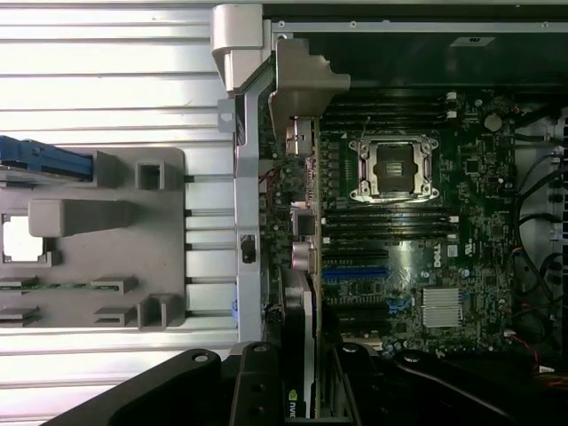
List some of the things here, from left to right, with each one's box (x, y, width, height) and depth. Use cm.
1. blue computer component: [0, 136, 93, 47]; 26.0 cm
2. gray plastic tray: [0, 148, 185, 181]; 40.2 cm
3. green computer motherboard: [261, 91, 255, 265]; 40.0 cm
4. blue computer component: [322, 267, 68, 13]; 39.6 cm
5. blue computer component: [385, 298, 28, 17]; 39.1 cm

